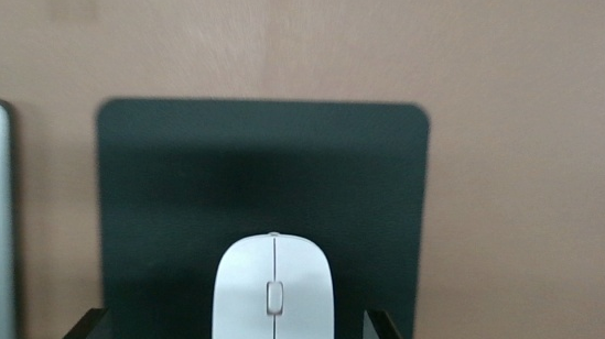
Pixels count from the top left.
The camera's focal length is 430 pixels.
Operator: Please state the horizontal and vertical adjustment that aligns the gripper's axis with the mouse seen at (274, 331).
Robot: You'd move 0.015 metres to the right and 0.025 metres down.
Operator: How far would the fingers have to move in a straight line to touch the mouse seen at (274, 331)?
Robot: The gap is 0.049 metres.
